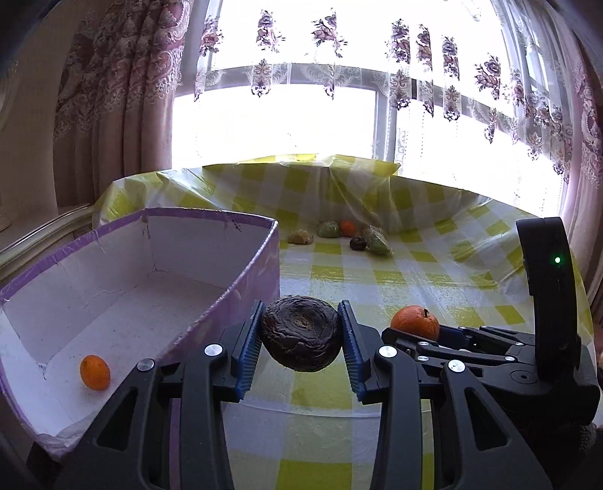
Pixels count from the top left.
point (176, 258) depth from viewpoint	34.4cm.
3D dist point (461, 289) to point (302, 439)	38.1cm.
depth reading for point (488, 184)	58.7cm.
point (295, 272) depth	40.6cm.
